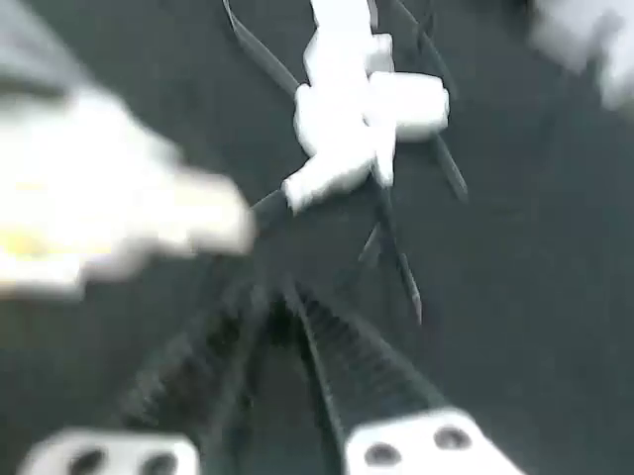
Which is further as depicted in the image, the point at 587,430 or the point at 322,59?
the point at 322,59

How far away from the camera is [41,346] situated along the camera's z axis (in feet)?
0.665

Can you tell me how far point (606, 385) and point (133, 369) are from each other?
0.877 feet

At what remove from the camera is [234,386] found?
3.60 inches

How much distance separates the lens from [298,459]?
21.1cm

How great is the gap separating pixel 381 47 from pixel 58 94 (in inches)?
8.01

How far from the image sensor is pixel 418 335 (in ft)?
0.824

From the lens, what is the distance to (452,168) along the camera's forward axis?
0.307 m

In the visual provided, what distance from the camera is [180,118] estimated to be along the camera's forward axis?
0.267 m

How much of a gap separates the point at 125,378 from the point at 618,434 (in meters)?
0.272

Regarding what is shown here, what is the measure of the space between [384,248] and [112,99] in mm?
180

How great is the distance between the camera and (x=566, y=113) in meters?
0.362

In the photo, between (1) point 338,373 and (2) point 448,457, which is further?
(1) point 338,373

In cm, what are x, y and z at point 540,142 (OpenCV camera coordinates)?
(17.2, -6.7, 34.0)

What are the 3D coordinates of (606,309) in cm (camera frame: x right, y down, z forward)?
(19.1, 5.1, 29.3)

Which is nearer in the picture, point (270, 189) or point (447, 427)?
point (447, 427)

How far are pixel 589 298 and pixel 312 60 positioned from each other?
241 mm

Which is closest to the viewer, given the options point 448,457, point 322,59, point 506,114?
point 448,457

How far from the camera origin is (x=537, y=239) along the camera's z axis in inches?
11.85

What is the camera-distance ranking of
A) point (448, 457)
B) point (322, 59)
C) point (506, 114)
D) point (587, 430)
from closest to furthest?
point (448, 457) < point (587, 430) < point (322, 59) < point (506, 114)

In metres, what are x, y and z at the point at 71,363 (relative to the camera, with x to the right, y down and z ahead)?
(-0.108, 0.060, 0.203)

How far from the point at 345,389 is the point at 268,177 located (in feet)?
0.622

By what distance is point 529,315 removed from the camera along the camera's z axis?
0.904ft
